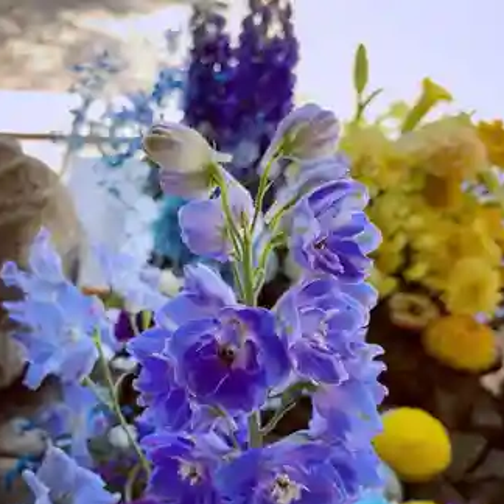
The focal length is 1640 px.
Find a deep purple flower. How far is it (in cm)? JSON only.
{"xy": [282, 497], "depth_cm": 76.6}
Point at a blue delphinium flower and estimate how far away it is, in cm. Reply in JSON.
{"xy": [55, 318], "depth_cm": 91.8}
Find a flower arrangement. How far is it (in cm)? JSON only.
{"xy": [442, 218], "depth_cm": 134.8}
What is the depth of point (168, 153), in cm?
77.2
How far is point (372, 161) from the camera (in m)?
1.311
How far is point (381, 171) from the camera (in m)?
1.316
